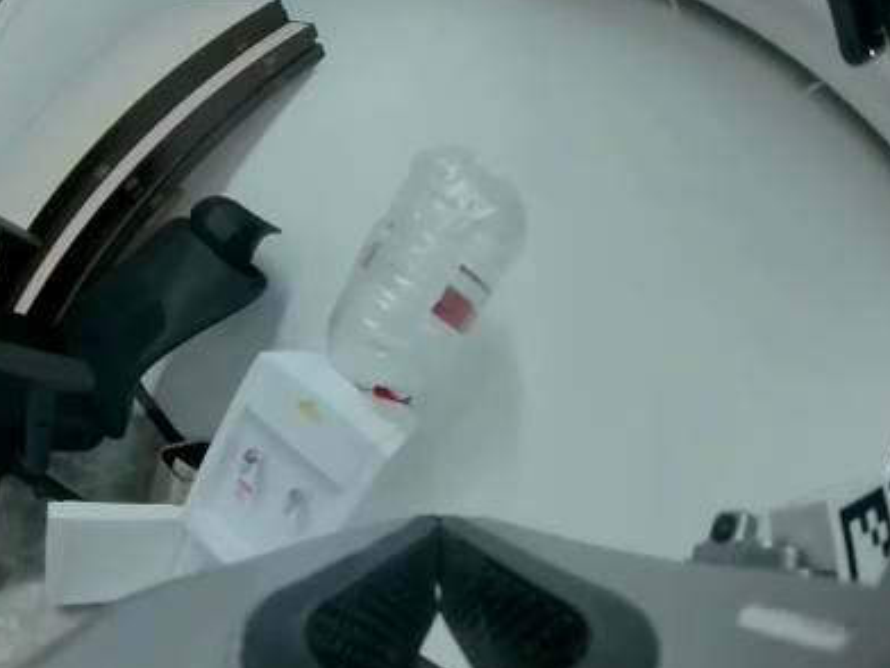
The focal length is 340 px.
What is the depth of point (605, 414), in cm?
84.9
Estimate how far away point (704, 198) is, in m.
0.800
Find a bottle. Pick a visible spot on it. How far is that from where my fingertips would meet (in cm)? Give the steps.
Where the fingertips would meet: pixel (443, 507), depth ≈ 11.0 cm
Bottle: pixel (432, 264), depth ≈ 55.4 cm
Forward = object depth - fingertip depth = 55.4 - 11.0 = 44.4 cm
Right of the fingertips ≈ 1.3 cm
Down from the fingertips ≈ -19.6 cm
Straight-line distance = √(forward² + right² + down²) = √(44.4² + 1.3² + (-19.6)²) = 48.6 cm
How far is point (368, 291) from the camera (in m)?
0.586
